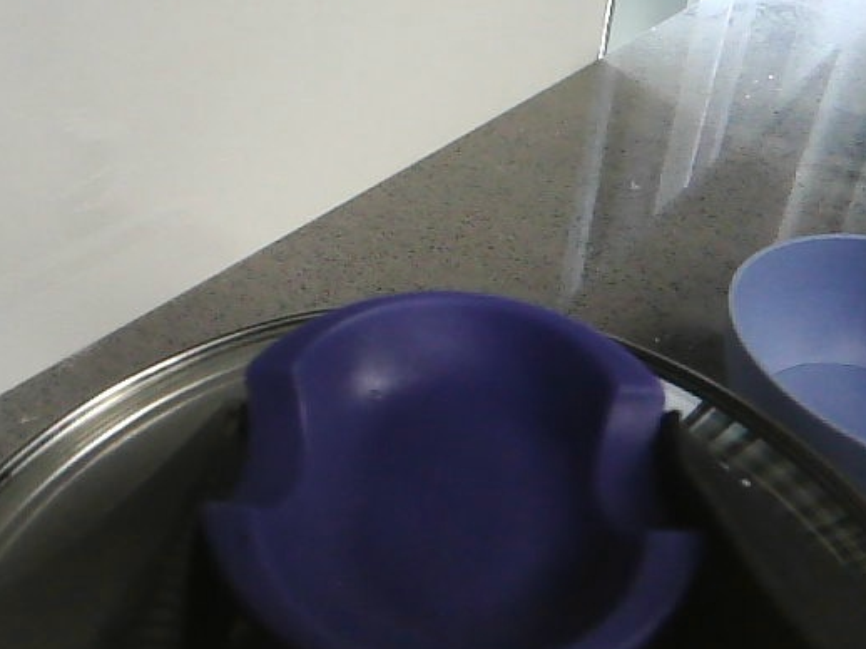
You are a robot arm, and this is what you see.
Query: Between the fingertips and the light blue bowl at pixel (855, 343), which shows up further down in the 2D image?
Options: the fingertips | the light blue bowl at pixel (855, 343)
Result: the fingertips
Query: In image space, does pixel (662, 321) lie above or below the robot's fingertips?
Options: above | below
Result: above
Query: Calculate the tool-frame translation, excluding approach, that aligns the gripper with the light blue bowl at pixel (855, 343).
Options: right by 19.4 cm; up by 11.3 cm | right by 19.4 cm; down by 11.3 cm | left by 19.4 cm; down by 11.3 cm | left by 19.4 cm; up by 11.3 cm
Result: right by 19.4 cm; down by 11.3 cm
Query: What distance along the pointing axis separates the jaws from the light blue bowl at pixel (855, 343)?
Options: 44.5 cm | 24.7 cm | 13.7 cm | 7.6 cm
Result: 24.7 cm
